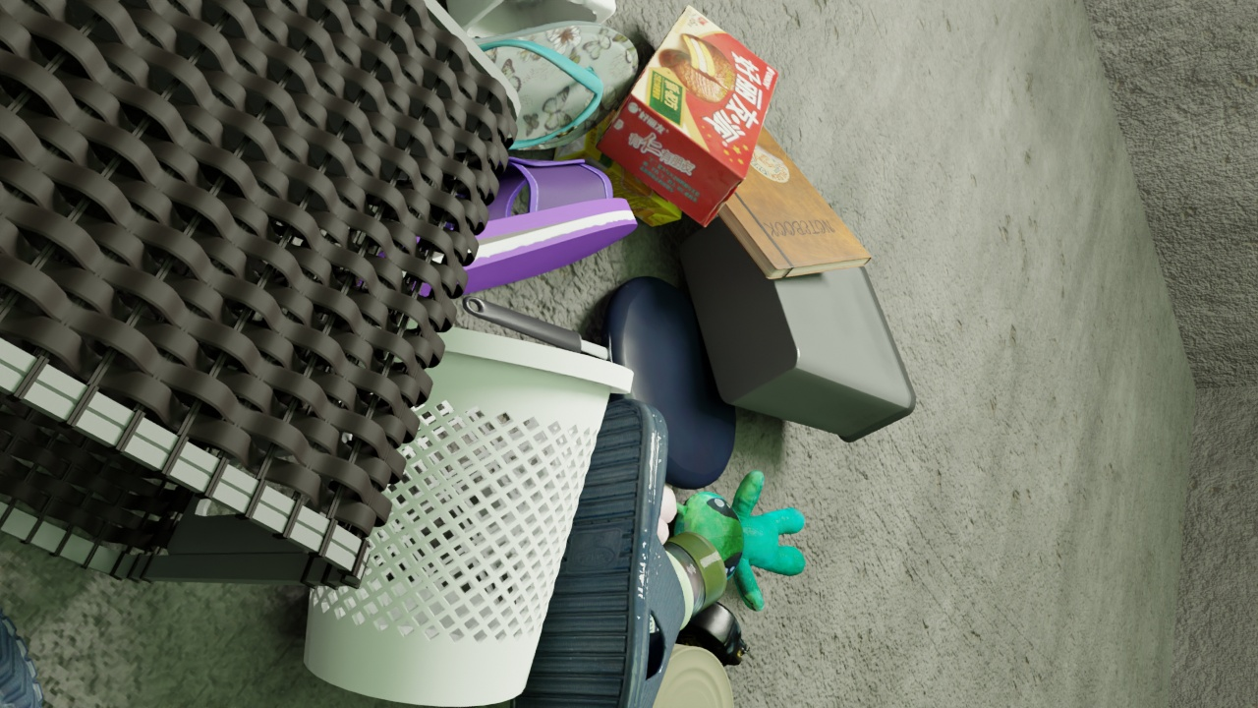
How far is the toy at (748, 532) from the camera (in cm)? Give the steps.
Endpoints: (706, 491), (788, 576)
True span: about 11.2 cm
Span in pixels = sqrt((788 - 706)^2 + (576 - 491)^2) = 118 px
Focal length: about 900 px
Distance from the camera = focal length * true span / span in pixels = 900 * 11.2 / 118 = 85.4 cm
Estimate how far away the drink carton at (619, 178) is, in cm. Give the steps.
Endpoints: (598, 122), (667, 224)
True span: about 11.0 cm
Span in pixels = sqrt((667 - 598)^2 + (224 - 122)^2) = 123 px
Distance from the camera = focal length * true span / span in pixels = 900 * 11.0 / 123 = 80.5 cm
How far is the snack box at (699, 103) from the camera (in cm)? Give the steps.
Endpoints: (746, 47), (648, 187)
True span: about 15.1 cm
Span in pixels = sqrt((746 - 648)^2 + (187 - 47)^2) = 171 px
Distance from the camera = focal length * true span / span in pixels = 900 * 15.1 / 171 = 79.5 cm
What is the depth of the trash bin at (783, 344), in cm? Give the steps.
Endpoints: (682, 243), (913, 409)
True span: about 28.5 cm
Span in pixels = sqrt((913 - 682)^2 + (409 - 243)^2) = 284 px
Distance from the camera = focal length * true span / span in pixels = 900 * 28.5 / 284 = 90.3 cm
